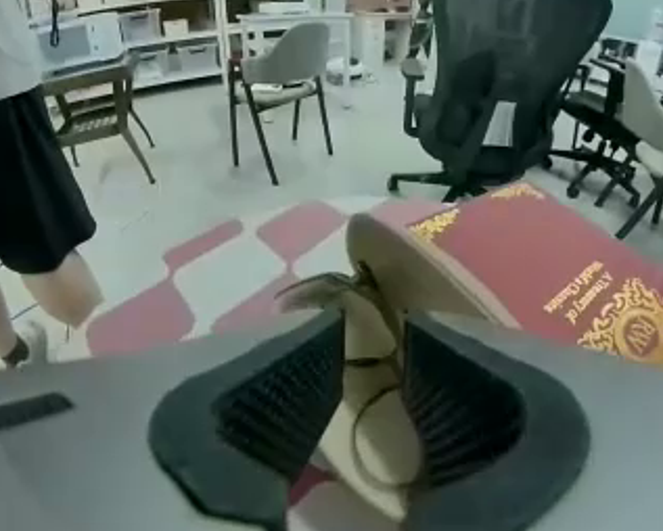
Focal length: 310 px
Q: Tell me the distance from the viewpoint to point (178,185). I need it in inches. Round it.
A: 64 in
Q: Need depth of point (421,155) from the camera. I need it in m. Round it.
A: 1.79 m
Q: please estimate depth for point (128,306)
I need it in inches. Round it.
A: 10 in
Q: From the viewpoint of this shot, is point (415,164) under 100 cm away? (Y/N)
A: N
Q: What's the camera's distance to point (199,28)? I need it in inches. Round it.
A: 105 in
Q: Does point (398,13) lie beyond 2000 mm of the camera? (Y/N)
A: Y
